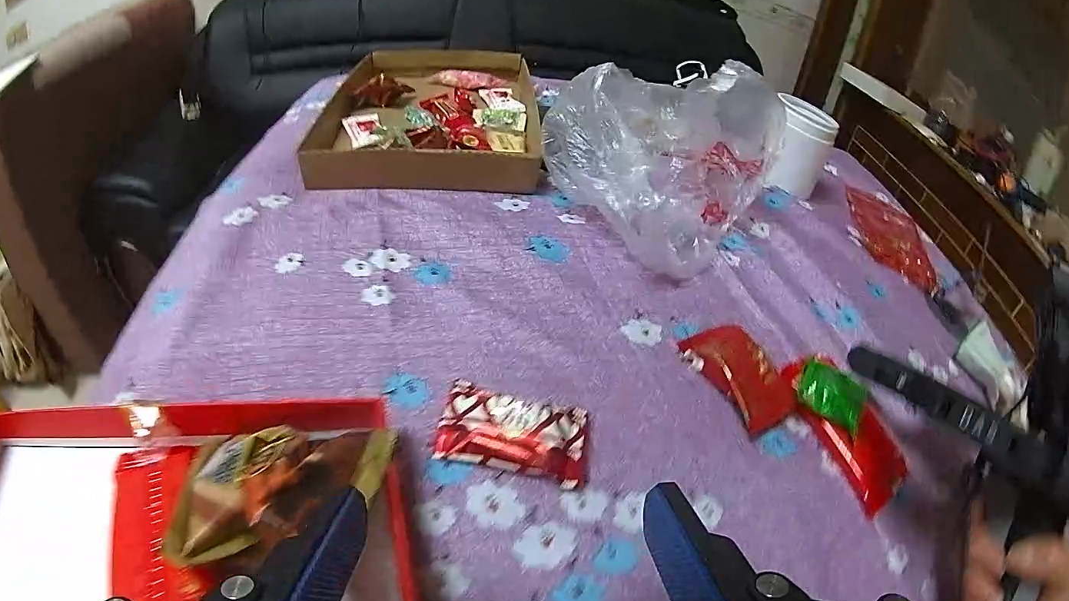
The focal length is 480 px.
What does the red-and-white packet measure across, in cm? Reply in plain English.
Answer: Approximately 3.4 centimetres.
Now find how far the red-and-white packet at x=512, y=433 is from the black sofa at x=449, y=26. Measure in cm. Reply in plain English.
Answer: approx 135.7 centimetres
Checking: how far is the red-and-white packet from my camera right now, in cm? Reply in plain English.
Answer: 21.7 centimetres.
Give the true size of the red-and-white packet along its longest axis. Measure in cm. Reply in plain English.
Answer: Roughly 7.1 centimetres.
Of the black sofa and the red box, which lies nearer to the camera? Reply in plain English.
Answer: The red box is nearer the lens.
